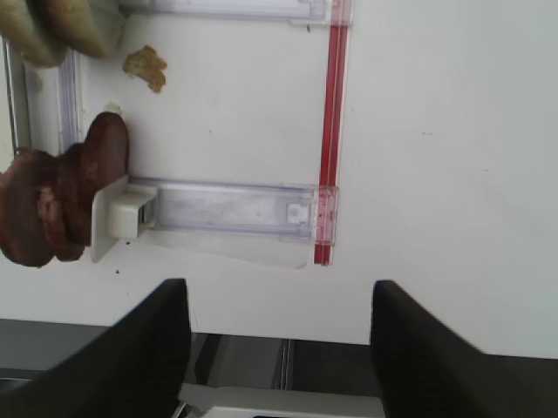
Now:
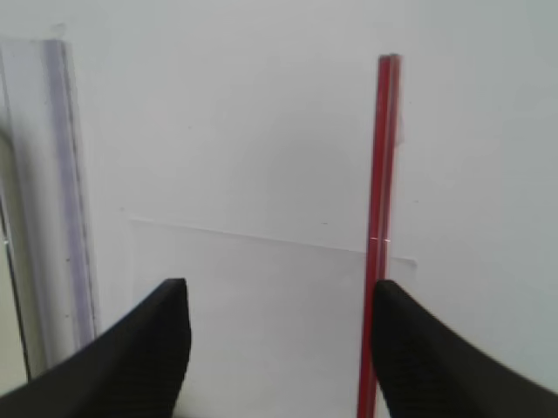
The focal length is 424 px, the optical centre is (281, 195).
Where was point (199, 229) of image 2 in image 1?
out of view
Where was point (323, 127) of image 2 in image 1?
out of view
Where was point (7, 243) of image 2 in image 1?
out of view
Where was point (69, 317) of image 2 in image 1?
out of view
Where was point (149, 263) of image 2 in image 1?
out of view
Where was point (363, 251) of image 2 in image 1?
out of view
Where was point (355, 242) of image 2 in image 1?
out of view
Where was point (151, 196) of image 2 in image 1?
out of view
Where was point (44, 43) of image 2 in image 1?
out of view
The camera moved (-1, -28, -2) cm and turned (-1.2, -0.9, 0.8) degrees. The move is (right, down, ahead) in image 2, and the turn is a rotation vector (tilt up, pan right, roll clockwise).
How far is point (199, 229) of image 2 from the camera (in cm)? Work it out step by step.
Match in image 1: out of view, so can't triangulate
Depth by eye ~ 23.1 cm
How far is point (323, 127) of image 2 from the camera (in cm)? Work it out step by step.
Match in image 1: out of view, so can't triangulate
Depth by eye ~ 21.4 cm
